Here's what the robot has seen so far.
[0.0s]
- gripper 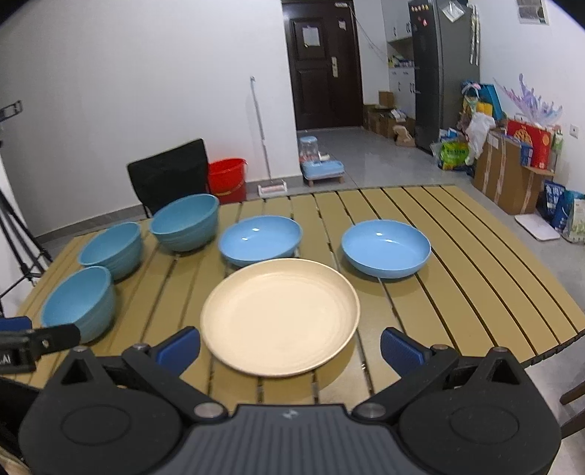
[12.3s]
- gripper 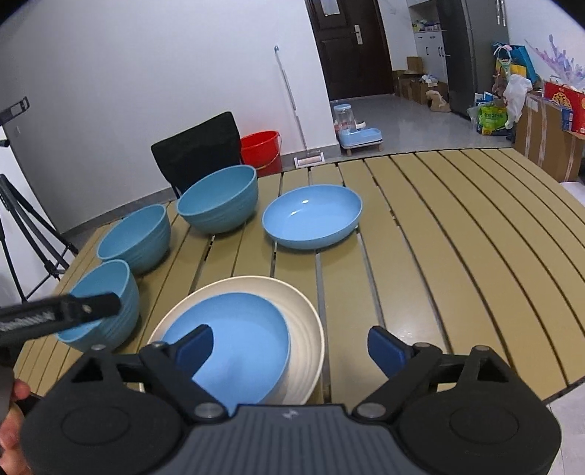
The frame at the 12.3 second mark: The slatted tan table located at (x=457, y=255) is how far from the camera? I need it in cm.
Close to 29.6 cm.

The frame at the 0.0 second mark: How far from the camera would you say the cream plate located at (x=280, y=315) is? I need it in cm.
The cream plate located at (x=280, y=315) sits about 34.3 cm away.

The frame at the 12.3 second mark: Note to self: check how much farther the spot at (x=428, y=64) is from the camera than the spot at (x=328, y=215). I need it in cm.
About 244.5 cm.

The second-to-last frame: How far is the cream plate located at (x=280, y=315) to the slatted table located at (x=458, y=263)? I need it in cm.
Straight line: 29.8 cm.

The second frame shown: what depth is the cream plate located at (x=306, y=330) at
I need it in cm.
I'd estimate 25.0 cm.

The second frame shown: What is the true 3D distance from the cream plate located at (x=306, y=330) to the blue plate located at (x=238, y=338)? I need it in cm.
About 6.7 cm apart.

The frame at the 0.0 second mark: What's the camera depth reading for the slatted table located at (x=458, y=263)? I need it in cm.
It's about 39.2 cm away.

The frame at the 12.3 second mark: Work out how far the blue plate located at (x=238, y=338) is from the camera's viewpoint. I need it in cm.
Looks like 25.5 cm.

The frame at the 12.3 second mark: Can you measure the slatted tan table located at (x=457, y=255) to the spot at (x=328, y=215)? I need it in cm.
It's about 19.0 cm.

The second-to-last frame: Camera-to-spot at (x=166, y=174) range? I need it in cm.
Maybe 106.1 cm.

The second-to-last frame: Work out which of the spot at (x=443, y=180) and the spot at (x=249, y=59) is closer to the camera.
Going with the spot at (x=249, y=59).

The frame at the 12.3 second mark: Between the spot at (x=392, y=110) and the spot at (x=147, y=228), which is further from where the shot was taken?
The spot at (x=392, y=110), I'd say.

